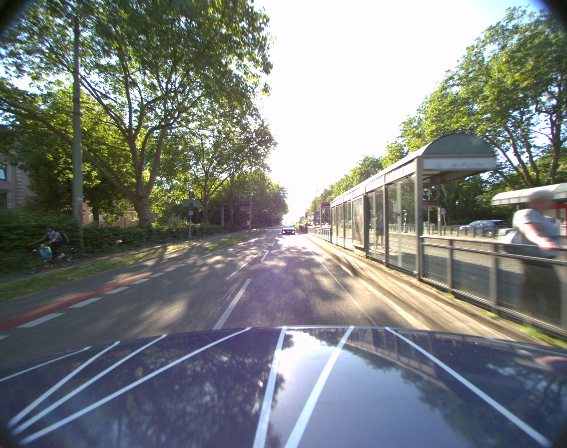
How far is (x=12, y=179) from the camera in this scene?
25558 mm

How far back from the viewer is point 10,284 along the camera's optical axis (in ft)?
19.2

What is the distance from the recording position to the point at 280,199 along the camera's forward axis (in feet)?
188

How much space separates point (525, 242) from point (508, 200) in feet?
44.1

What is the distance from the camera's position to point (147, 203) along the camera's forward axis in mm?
14162

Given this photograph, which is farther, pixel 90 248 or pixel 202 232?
pixel 202 232

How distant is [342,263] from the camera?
24.0ft

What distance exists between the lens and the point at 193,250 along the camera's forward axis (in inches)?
499

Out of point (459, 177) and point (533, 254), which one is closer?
point (533, 254)

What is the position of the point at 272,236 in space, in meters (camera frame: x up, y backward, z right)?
(-1.57, -24.63, -1.39)

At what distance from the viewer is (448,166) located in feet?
13.4

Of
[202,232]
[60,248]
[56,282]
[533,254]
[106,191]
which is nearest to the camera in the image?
[533,254]

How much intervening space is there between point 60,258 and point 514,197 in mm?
21362

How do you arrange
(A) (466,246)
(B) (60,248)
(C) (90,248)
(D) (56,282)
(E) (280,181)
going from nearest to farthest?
(D) (56,282) < (B) (60,248) < (C) (90,248) < (A) (466,246) < (E) (280,181)

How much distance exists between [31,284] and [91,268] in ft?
5.82

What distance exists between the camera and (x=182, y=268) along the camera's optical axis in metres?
7.95

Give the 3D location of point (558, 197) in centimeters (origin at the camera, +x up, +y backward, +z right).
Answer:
(122, -916, 1270)

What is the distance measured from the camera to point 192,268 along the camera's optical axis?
26.1ft

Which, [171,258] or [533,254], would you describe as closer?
[533,254]

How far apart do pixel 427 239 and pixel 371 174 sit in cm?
3870

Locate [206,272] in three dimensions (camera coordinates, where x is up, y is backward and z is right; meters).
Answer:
(-1.75, -7.25, -2.82)

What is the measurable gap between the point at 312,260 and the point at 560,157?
105 ft

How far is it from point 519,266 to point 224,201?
120ft
